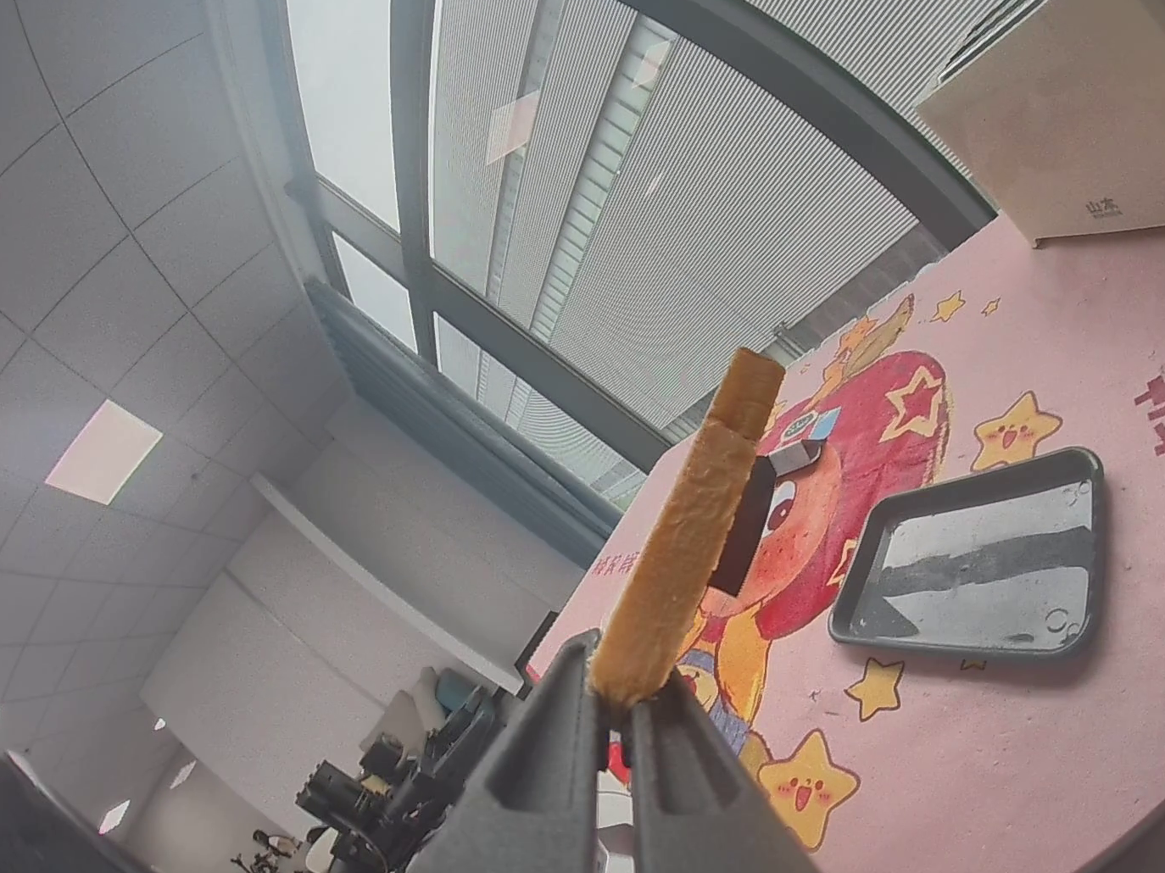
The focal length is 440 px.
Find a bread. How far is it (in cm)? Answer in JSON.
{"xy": [685, 539], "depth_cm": 7.2}
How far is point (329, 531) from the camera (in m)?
3.370
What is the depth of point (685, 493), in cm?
7.7
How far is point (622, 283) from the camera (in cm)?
129.3
